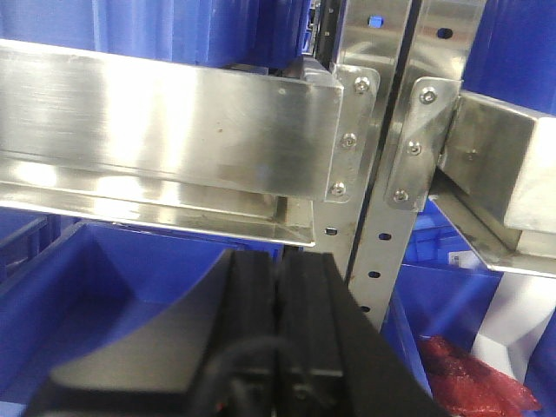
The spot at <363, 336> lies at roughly 81 mm from the camera.
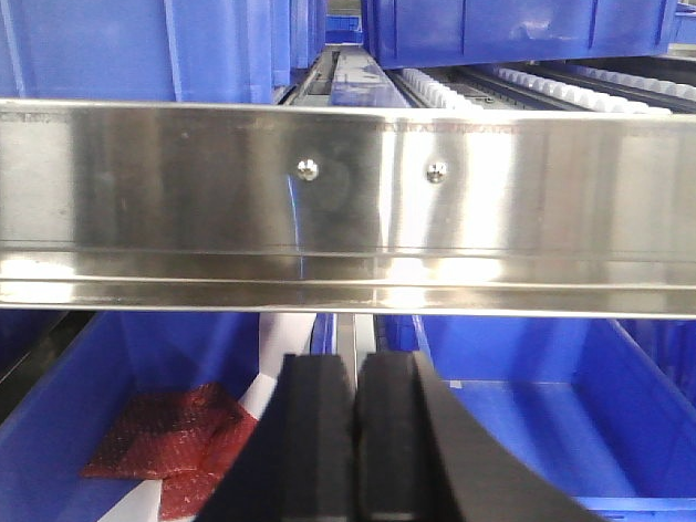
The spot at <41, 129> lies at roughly 237 mm from the camera.
